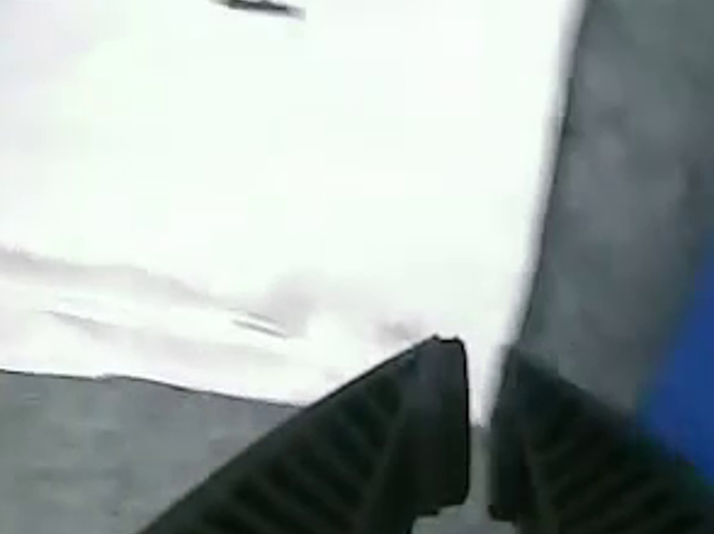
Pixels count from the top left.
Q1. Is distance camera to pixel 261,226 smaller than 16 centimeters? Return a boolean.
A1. false

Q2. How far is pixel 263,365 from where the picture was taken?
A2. 29 centimeters

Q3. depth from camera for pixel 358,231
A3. 28 centimeters

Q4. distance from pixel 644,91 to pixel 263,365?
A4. 12 centimeters

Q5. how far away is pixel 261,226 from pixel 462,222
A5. 5 centimeters

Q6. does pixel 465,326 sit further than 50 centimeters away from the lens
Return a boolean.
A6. false

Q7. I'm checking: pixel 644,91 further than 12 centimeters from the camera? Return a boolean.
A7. true

